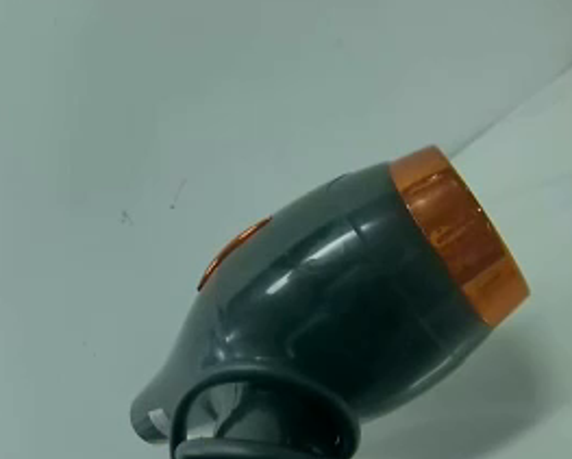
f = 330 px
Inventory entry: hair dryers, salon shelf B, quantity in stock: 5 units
1. Check whether the distance from the camera to the spot at 244,48 exceeds 29 in.
No
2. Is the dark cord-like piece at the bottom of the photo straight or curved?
Curved into a loop
3. camera distance: the spot at 305,357 less than the spot at 1,238?
Yes
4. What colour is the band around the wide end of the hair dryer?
Shiny orange, like copper
5. Tell me how far into the scene the spot at 1,127 sits, measured from the camera. Tell me briefly.
15.0 in.
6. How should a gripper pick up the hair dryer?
Grip its smooth body firmly and keep clear of the cord-like loop so it doesn't snag.
7. how far away is the hair dryer at 362,307 from the camera in this shot
Answer in a sentence.
It's roughly 4.2 in from the lens.
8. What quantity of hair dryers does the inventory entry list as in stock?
5 units
